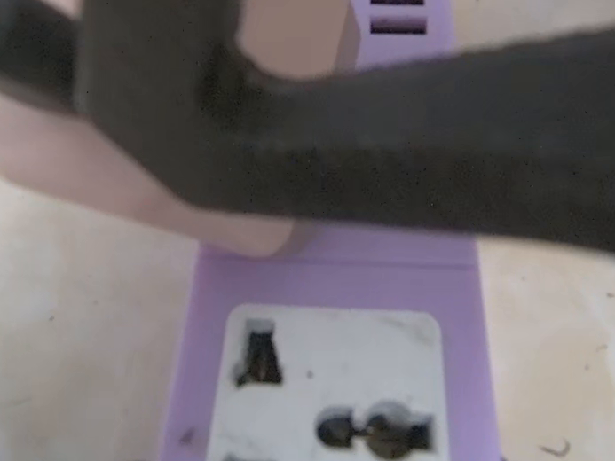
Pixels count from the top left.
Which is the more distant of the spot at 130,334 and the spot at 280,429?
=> the spot at 130,334
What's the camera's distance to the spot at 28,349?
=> 119 mm
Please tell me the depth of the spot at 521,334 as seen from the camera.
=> 124 mm
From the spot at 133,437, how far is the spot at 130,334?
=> 18 mm
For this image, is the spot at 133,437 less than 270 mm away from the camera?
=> yes
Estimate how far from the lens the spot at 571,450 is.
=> 115 mm
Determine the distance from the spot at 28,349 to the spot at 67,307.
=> 10 mm
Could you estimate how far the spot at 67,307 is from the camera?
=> 123 mm
